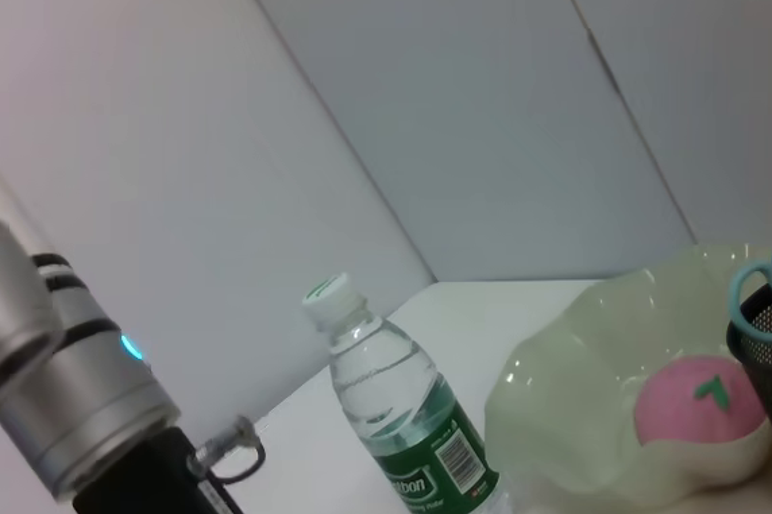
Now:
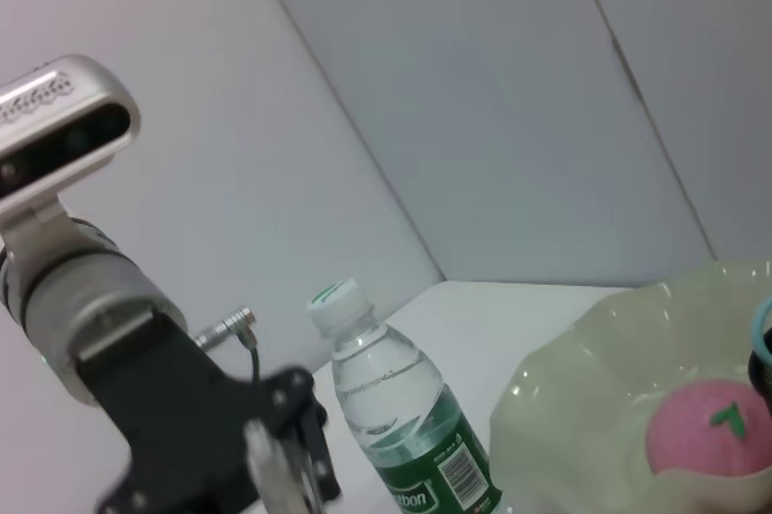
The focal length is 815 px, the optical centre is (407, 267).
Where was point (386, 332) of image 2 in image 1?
[381, 324]
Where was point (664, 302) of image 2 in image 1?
[648, 287]
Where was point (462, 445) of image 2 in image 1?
[457, 431]
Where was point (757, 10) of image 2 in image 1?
[725, 0]
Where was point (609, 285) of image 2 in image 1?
[596, 276]
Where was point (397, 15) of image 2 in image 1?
[378, 21]
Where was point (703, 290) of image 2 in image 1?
[685, 274]
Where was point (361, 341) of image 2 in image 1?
[356, 334]
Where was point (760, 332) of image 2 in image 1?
[736, 303]
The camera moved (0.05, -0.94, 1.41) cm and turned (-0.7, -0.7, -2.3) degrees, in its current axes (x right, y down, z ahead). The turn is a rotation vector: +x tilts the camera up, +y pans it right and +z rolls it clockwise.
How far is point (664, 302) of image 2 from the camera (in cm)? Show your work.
In image 1: (648, 287)
Lens distortion: small
Corrected for the turn = (648, 287) rotated by (0.7, 0.7, 2.3) degrees = (658, 287)
Shift in y = 287 − 302 = -15 px
Pixels from centre = 287 − 267 = 20 px
Depth = (focal length × move down − pixels from centre × move ahead) / shift = (815 × (-0.94) − 20 × 1.41) / (-15) = (-766.1 − 28.2) / (-15) = -794.3 / (-15) = 53.0 cm
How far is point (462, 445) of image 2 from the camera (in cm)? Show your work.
In image 1: (457, 431)
Lens distortion: small
Corrected for the turn = (457, 431) rotated by (0.7, 0.7, 2.3) degrees = (460, 423)
Shift in y = 423 − 445 = -22 px
Pixels from centre = 423 − 267 = 156 px
Depth = (focal length × move down − pixels from centre × move ahead) / shift = (815 × (-0.94) − 156 × 1.41) / (-22) = (-766.1 − 219.96) / (-22) = -986.06 / (-22) = 44.8 cm
